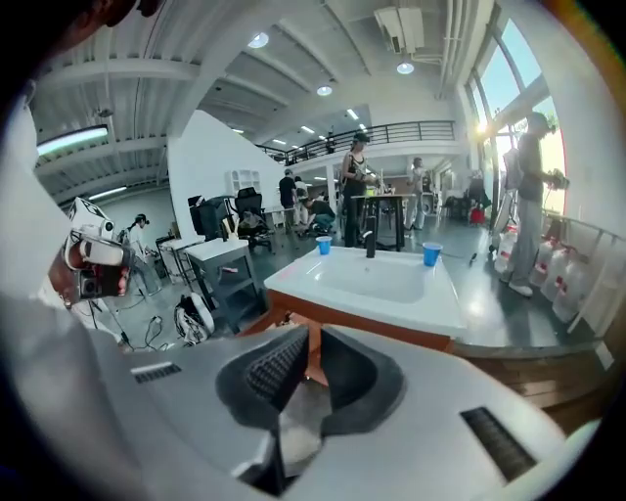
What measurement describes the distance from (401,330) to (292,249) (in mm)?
2399

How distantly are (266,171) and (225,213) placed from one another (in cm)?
274.3

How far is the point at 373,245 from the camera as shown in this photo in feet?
1.965

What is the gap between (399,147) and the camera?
13.687ft

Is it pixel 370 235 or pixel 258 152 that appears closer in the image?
pixel 370 235

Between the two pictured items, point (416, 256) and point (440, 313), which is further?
point (416, 256)

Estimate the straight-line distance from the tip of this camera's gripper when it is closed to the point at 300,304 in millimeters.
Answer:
364

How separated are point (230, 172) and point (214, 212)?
1779mm

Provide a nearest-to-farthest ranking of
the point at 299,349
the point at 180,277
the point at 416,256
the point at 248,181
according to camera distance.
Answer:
the point at 299,349 < the point at 416,256 < the point at 180,277 < the point at 248,181

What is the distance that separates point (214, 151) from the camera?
269.9 centimetres

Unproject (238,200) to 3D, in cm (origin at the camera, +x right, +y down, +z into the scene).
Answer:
(-139.6, -92.8, 243.4)

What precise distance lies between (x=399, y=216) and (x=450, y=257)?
3.091 feet

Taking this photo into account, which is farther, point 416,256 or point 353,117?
point 353,117

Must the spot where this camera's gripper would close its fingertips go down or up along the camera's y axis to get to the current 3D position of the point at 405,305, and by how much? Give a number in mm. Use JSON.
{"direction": "down", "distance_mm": 85}

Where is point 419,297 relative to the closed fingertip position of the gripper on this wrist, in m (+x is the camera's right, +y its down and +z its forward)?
(0.294, 0.076, 0.240)

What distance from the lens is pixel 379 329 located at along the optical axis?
321mm

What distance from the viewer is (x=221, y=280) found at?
125.7 cm

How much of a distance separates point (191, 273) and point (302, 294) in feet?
8.734

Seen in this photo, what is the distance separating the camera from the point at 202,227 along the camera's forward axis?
2.299m

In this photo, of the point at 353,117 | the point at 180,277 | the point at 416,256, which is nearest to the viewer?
the point at 416,256

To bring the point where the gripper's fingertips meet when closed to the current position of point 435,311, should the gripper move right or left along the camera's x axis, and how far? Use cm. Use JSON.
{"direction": "right", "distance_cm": 29.5}

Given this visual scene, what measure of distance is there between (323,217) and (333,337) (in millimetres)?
3150

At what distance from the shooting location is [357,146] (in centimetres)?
165.6

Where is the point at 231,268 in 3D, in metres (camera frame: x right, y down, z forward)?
(-0.929, 0.197, 1.507)

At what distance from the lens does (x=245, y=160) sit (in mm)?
3540

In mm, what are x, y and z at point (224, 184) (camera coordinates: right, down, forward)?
(-2213, -1632, 3105)

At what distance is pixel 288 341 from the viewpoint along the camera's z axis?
0.265 feet
